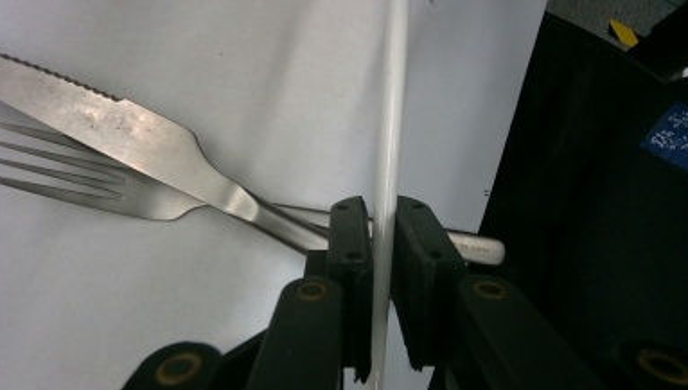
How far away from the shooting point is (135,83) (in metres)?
0.150

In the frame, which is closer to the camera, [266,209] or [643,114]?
[266,209]

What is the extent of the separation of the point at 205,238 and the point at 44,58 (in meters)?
0.088

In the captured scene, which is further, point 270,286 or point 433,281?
point 270,286

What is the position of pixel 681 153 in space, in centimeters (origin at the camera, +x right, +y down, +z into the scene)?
(18.7, -2.3, 21.4)

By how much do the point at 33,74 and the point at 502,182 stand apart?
0.721ft

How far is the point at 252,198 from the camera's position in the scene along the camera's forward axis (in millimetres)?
142

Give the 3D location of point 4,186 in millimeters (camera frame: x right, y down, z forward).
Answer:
(-120, -3, 136)

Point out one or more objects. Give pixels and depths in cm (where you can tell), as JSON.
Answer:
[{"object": "thin white stick", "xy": [388, 119]}, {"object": "steel knife", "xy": [97, 119], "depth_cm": 13.0}, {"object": "fork", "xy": [149, 200], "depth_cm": 14.4}]

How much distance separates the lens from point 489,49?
0.614 ft

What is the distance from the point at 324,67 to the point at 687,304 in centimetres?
21.0

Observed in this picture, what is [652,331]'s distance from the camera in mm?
190

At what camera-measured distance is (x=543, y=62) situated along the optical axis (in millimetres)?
245

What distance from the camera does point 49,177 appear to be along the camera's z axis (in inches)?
5.50

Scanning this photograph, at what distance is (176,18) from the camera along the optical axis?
6.15 inches

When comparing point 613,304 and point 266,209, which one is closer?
point 266,209

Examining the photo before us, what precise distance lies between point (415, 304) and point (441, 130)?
4.47 inches

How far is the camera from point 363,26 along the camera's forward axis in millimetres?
174
